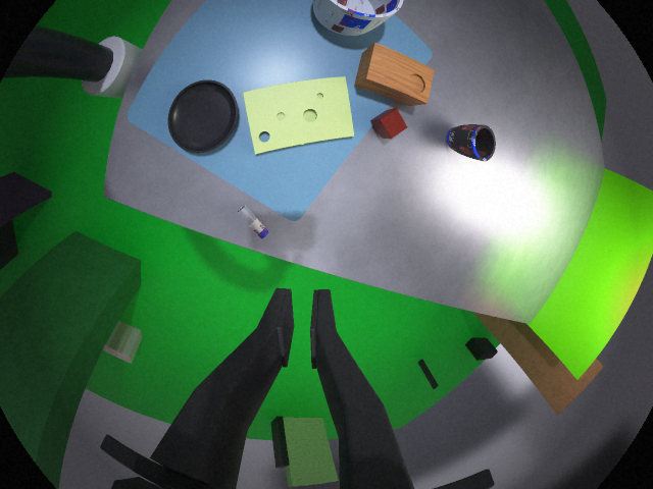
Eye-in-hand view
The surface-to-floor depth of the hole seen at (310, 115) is 0.3 inches.
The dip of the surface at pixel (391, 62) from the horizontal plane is 0 deg.
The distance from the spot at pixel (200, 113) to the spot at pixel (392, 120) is 9.3 inches.
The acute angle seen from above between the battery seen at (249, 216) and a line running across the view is 57 deg.
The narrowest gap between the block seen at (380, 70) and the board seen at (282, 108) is 0.5 inches.
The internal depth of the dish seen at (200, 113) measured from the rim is 0.5 inches.
